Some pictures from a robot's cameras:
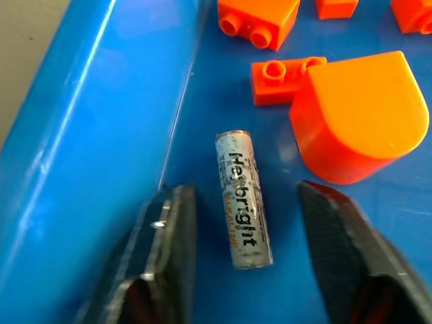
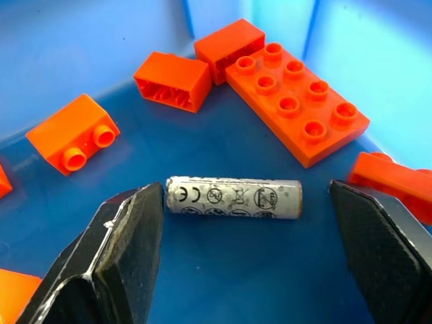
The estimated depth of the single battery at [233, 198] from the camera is 9.3 cm.
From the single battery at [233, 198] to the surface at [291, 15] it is 8.4 cm.
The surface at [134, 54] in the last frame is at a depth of 12.8 cm.
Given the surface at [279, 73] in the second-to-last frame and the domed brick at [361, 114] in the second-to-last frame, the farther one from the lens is the surface at [279, 73] in the second-to-last frame.
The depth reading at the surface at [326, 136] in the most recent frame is 10.2 cm.
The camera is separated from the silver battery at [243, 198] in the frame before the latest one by 9.1 cm.
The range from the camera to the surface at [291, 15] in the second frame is 11.7 cm.
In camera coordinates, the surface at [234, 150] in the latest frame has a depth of 11.4 cm.
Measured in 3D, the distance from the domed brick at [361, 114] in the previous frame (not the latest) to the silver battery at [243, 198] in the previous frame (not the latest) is 4.4 cm.
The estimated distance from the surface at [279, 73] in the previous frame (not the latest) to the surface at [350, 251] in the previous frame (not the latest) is 7.1 cm.
